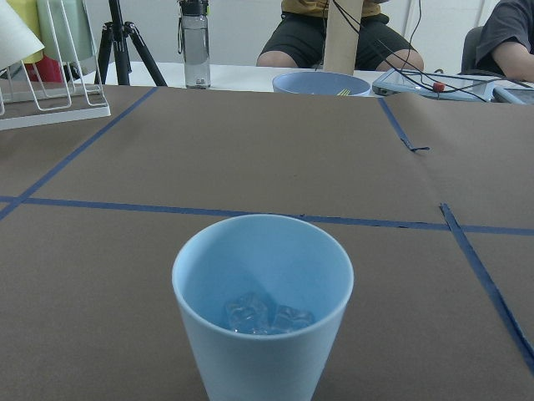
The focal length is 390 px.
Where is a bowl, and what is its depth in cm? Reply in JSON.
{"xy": [310, 83], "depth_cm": 85.3}
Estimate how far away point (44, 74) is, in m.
0.643
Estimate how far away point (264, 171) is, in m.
0.433
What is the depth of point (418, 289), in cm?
28.0
